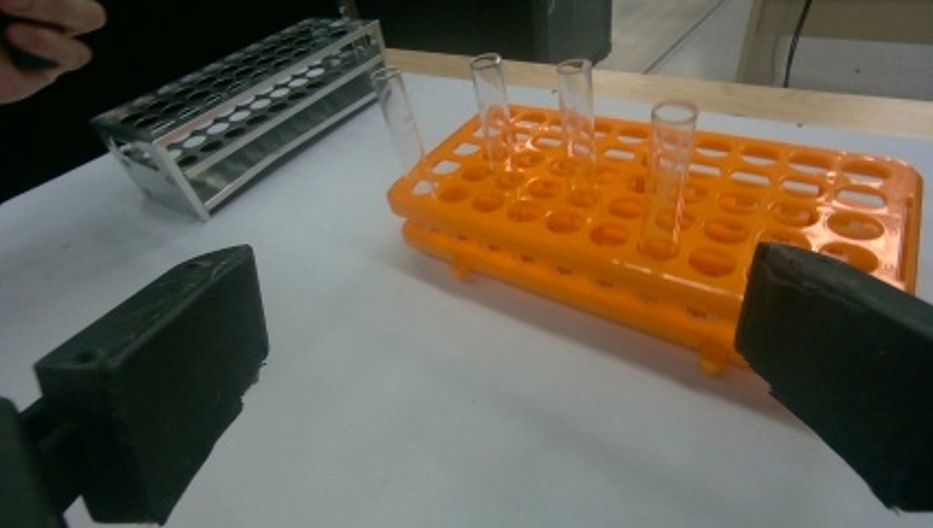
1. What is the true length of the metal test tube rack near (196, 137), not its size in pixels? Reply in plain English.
I'd guess 25.5 cm.
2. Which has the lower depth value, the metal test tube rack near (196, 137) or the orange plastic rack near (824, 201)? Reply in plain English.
The nearer one is the orange plastic rack.
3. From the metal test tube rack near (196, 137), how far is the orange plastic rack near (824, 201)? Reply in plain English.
Roughly 41.2 cm.
